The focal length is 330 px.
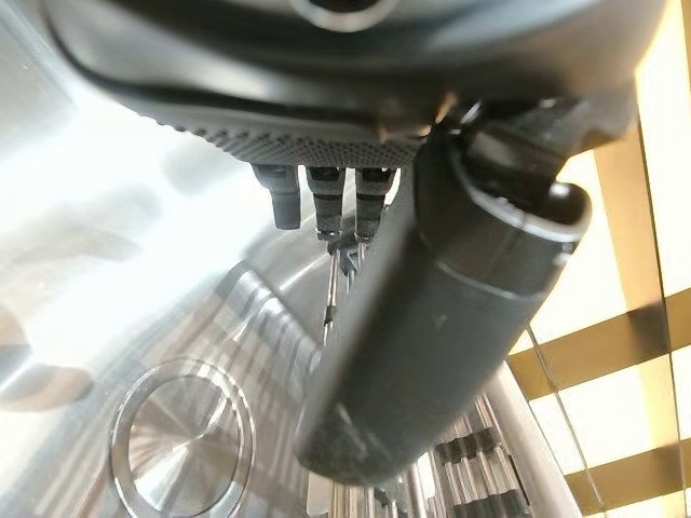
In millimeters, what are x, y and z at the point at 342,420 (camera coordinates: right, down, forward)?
(-4, 31, 69)

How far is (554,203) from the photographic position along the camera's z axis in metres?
0.053

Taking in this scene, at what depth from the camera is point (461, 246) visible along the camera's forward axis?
50 mm

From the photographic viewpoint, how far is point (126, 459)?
0.235 m

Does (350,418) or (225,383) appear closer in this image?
(350,418)

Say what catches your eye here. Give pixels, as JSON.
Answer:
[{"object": "round drain", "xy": [177, 437]}]

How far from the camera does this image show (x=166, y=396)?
276 millimetres

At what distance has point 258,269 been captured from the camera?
0.426 metres

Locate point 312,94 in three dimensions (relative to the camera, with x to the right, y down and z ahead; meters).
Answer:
(-0.007, -0.026, 0.048)

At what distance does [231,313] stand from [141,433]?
0.465 feet

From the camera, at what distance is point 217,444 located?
0.282 m

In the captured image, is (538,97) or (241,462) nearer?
(538,97)

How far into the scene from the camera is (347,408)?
6.7cm

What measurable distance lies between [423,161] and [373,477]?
0.068 m

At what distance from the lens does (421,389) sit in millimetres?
62

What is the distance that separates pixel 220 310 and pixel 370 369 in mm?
339

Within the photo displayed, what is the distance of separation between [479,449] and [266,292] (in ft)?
0.960

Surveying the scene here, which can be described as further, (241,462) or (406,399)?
(241,462)
